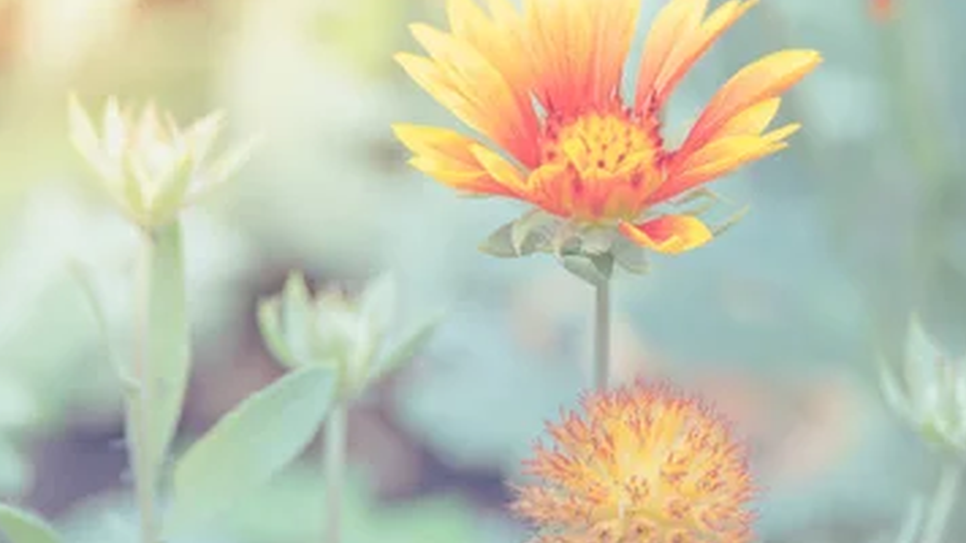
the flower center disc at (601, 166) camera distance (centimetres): 44.9
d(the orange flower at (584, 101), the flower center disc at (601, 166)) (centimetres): 2.2
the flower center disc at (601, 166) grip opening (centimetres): 1.9
